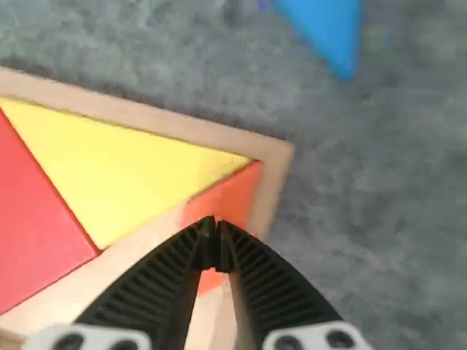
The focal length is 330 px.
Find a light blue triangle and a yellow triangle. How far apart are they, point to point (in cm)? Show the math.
Light blue triangle: at (330, 23), depth: about 12.1 cm
Yellow triangle: at (119, 176), depth: about 12.7 cm
Difference in the image plane: about 9.7 cm
Depth difference = 12.7 - 12.1 = 0.6 cm
Distance = sqrt(difference in the image plane^2 + depth difference^2) = sqrt(9.7^2 + 0.6^2) = 9.7 cm
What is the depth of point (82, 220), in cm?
12.9
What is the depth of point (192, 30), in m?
0.129
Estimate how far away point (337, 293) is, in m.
0.145
